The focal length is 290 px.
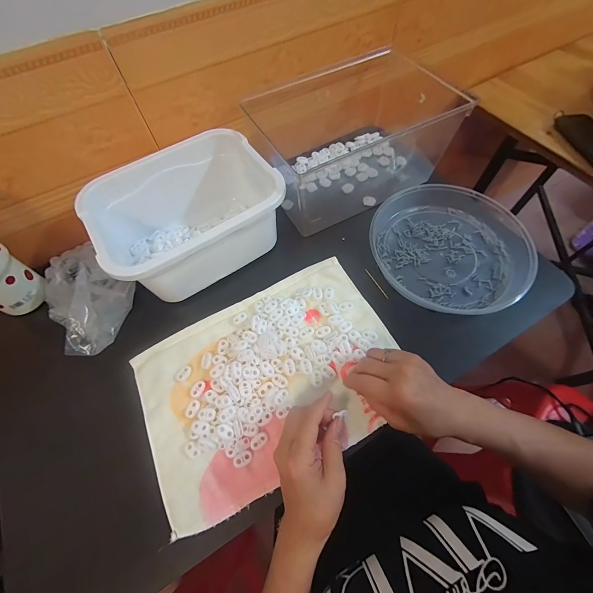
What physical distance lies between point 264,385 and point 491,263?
0.396 m

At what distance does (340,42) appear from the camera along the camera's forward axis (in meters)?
0.474

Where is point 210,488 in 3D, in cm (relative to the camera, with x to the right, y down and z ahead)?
(-9.9, 22.0, 32.7)

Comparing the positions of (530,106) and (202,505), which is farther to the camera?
(530,106)

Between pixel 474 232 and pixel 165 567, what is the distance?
85.0cm

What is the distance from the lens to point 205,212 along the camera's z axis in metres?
0.519

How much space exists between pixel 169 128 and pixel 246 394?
0.412 m

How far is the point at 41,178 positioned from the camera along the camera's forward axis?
39.8 centimetres

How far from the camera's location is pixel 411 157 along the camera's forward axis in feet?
1.810

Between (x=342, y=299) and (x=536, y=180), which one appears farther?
(x=536, y=180)

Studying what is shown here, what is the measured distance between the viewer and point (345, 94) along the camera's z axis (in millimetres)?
545

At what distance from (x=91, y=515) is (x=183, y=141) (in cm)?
65.1

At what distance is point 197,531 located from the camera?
0.312 m

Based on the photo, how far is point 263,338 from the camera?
0.385 metres

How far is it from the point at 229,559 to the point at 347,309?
661 mm

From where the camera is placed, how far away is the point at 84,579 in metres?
0.457

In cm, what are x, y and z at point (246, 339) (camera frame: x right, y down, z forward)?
(-6.8, 5.9, 38.9)

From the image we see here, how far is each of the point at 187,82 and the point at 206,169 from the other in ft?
0.381

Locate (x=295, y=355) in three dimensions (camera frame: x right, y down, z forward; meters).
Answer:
(-0.001, 0.080, 0.385)

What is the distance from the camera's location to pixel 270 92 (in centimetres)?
46.2

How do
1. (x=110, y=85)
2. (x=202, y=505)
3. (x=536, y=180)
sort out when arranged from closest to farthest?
1. (x=202, y=505)
2. (x=110, y=85)
3. (x=536, y=180)

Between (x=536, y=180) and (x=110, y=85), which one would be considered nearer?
(x=110, y=85)

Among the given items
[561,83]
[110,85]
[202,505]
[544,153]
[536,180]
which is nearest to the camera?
[202,505]
